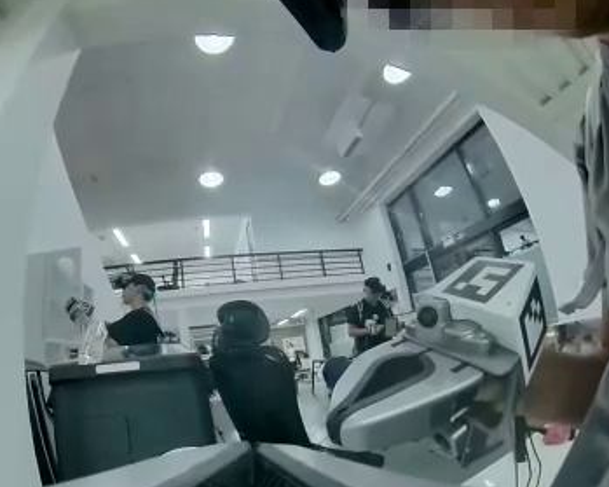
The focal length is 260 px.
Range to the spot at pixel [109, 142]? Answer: The z-distance from the camera to the spot at pixel [109, 142] is 4.18 m.
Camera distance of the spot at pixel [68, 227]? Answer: The depth of the spot at pixel [68, 227] is 2.25 m.
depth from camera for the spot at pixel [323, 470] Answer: The distance from the camera to the spot at pixel [323, 470] comes out to 0.07 m.
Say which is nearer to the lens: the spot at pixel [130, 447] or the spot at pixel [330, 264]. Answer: Looking at the spot at pixel [130, 447] and the spot at pixel [330, 264], what sits nearer the lens is the spot at pixel [130, 447].
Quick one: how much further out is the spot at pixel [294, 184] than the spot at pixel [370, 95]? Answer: Along the viewing axis, the spot at pixel [294, 184] lies beyond the spot at pixel [370, 95] by 1.62 m.
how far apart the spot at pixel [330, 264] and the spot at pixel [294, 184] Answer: A string stretched from the spot at pixel [330, 264] to the spot at pixel [294, 184] would measure 2.44 m.
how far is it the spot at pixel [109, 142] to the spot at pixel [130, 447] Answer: The distance of the spot at pixel [109, 142] from the spot at pixel [130, 447] is about 5.45 m.
